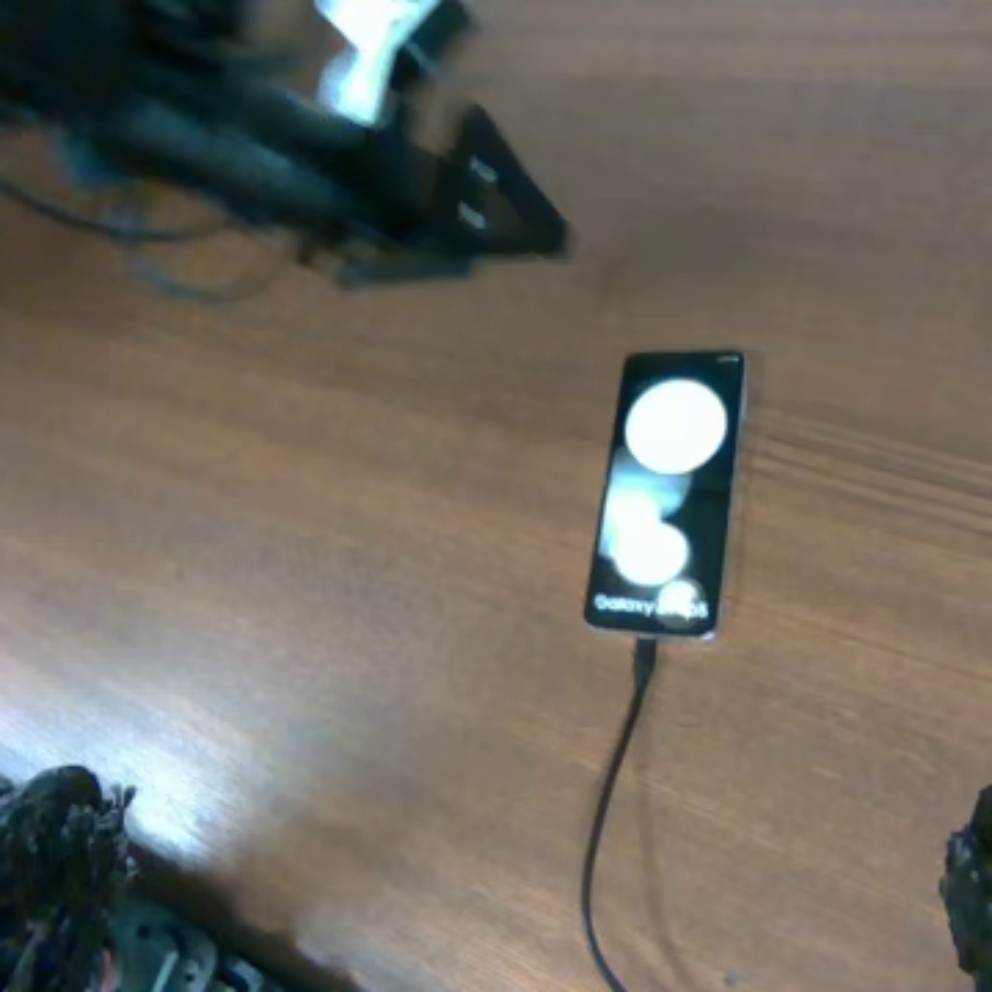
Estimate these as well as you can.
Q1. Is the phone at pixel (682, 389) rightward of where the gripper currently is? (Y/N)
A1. Y.

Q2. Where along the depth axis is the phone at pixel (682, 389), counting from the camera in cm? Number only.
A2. 50.5

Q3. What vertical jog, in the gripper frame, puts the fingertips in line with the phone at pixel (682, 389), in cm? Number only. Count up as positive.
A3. -8.5

